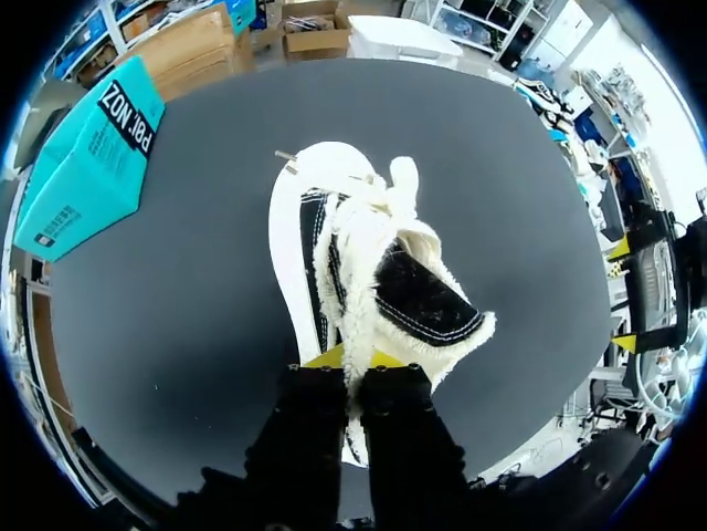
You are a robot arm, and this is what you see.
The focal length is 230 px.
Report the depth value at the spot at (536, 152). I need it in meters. I'd say 0.317m.
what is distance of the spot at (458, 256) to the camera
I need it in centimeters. I'd estimate 23.8cm.
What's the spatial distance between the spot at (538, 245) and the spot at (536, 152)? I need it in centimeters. Approximately 21.6cm.
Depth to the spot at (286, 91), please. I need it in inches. It's roughly 10.7in from the lens.
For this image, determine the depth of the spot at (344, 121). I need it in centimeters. Its depth is about 26.5cm.
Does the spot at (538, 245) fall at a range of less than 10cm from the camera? No
